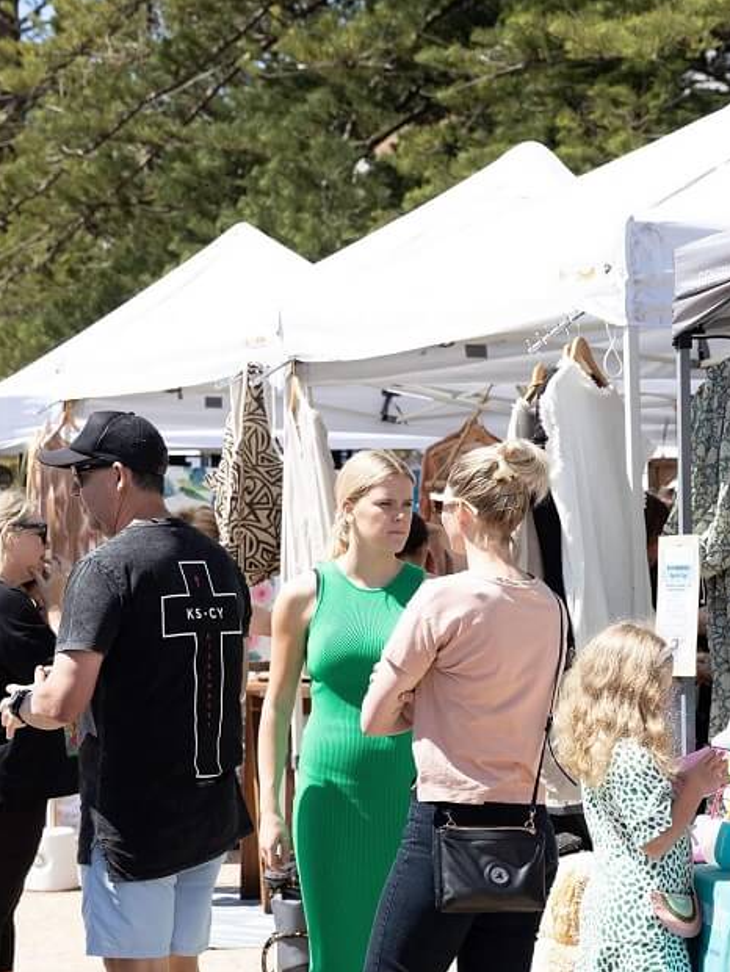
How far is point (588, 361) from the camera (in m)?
7.24
